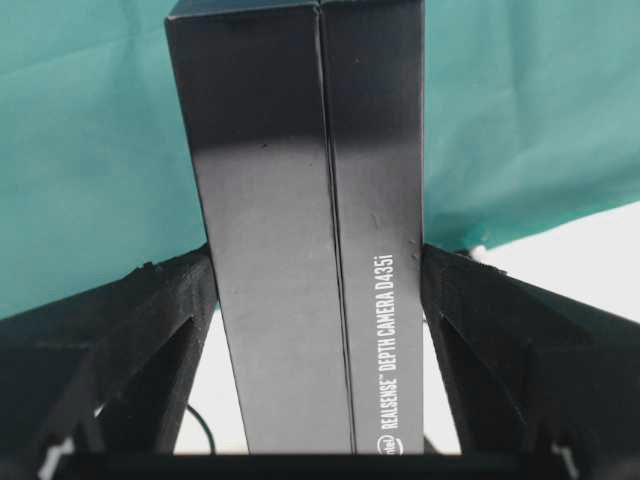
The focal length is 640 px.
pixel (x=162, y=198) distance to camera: 483 millimeters
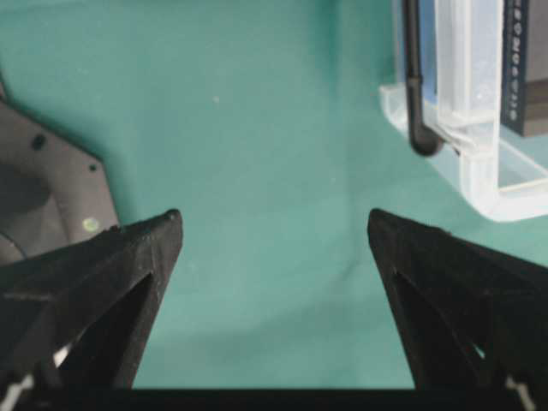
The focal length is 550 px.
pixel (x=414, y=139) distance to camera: 325 millimeters
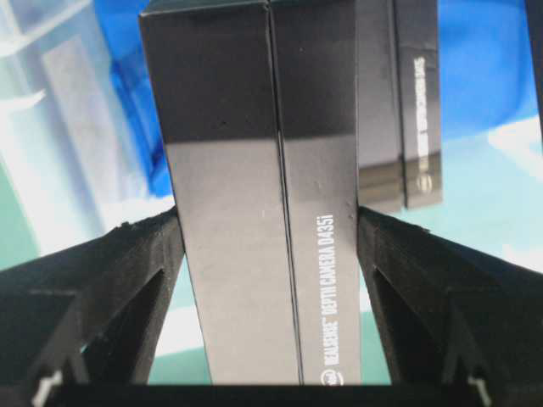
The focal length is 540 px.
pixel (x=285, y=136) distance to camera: 140 millimeters
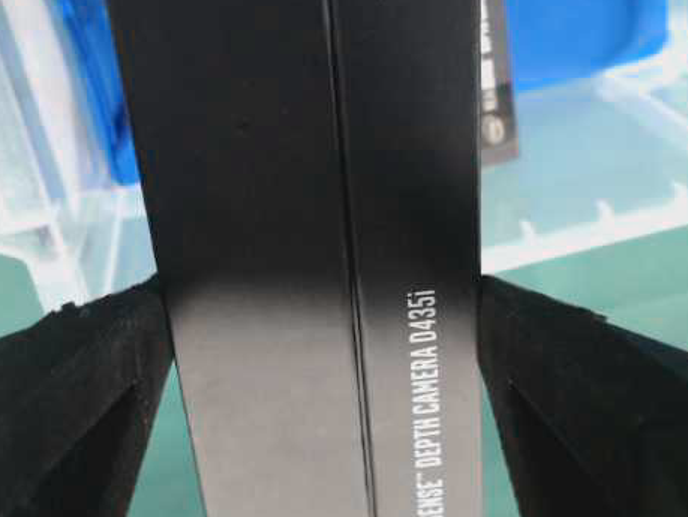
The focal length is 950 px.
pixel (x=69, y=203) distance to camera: 339 millimeters
